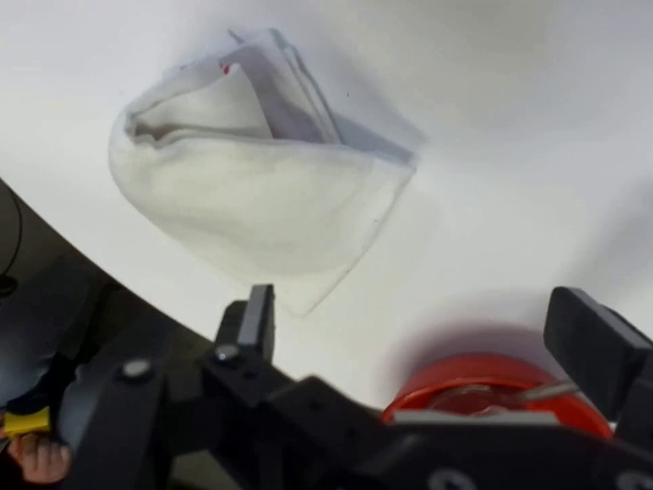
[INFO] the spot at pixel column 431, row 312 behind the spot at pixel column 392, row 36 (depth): 11 cm.
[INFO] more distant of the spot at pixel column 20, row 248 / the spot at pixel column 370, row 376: The spot at pixel column 20, row 248.
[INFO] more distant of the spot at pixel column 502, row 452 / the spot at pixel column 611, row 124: The spot at pixel column 611, row 124.
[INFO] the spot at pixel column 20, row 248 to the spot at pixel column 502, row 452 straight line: 163 cm.
